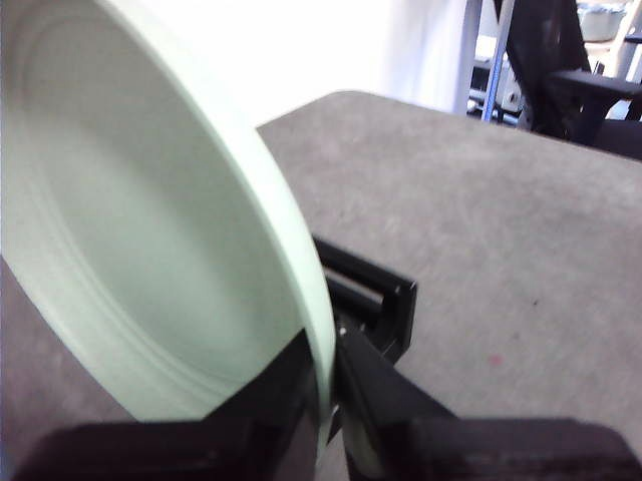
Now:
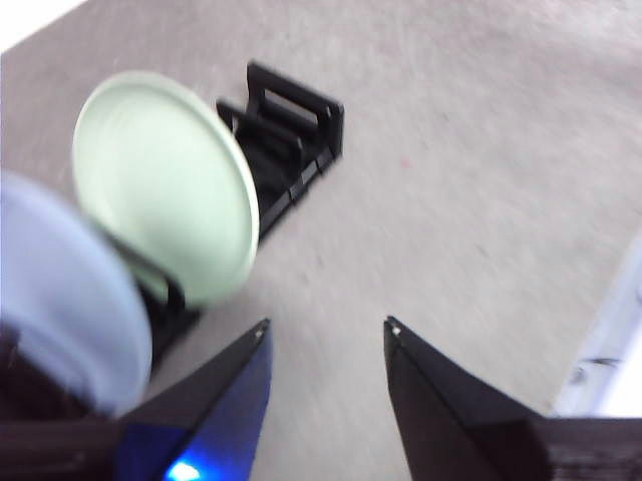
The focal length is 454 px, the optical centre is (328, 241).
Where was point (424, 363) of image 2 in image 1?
on the gripper
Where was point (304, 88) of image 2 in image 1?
[368, 262]
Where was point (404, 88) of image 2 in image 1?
[478, 269]
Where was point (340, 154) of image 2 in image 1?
[410, 343]
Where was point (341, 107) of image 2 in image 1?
[416, 285]
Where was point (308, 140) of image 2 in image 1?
[369, 325]
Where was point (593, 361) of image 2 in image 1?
out of view
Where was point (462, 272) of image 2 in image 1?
out of view
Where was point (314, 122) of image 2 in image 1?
[378, 303]
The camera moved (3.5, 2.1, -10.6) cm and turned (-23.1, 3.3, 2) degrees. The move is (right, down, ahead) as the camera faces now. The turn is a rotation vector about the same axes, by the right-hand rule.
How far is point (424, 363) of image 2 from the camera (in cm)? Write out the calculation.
Match in image 1: it moves with the camera, so can't triangulate
Depth by eye ≈ 10.1 cm
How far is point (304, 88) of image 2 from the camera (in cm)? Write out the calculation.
Match in image 1: (368, 262)
Lens distortion: small
Without the rotation = (368, 262) rotated by (23.1, -3.3, -2) degrees = (341, 71)
Parallax in x = 341 - 304 = 37 px
Pixels from centre = 341 - 328 = 13 px
Depth = (focal length · move right - pixels from centre · move ahead) / parallax = (454 · 3.5 - 13 · (-10.6)) / 37 = (1589 - (-137.8)) / 37 = 1726.8 / 37 = 46.7 cm
